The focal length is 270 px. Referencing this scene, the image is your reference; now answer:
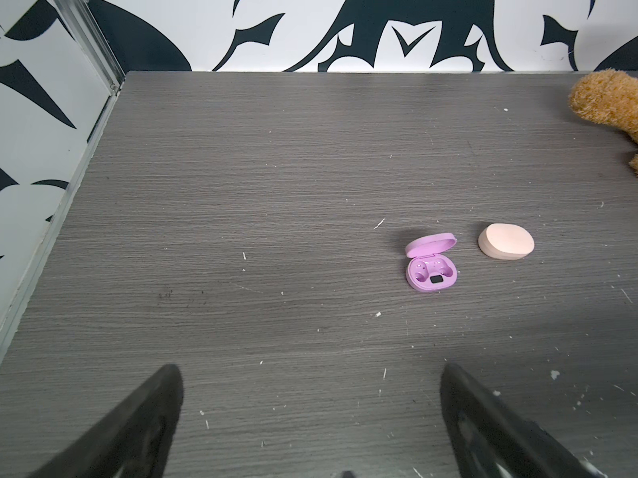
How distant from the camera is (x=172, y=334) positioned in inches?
11.62

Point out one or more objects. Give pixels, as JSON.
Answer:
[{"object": "teddy bear", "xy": [636, 112]}]

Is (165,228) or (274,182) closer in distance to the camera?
(165,228)

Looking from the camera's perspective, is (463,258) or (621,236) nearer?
(463,258)

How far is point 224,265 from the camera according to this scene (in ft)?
1.099

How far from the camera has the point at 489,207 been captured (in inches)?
15.89

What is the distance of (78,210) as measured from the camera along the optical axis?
1.174ft

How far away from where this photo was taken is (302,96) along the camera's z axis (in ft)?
1.636

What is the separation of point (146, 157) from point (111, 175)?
5.4 centimetres

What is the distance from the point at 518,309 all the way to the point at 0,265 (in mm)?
658

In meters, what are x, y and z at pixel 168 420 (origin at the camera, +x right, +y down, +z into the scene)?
(-0.050, 0.057, 0.089)

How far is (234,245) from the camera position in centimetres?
34.9

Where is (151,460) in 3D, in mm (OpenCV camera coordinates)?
(-51, 63, 81)

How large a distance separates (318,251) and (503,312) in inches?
9.06

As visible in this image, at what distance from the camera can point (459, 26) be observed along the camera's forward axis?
1.722 feet

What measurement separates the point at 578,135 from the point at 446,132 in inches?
9.44

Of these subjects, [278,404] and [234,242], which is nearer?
[278,404]

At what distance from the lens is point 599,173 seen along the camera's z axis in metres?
0.450
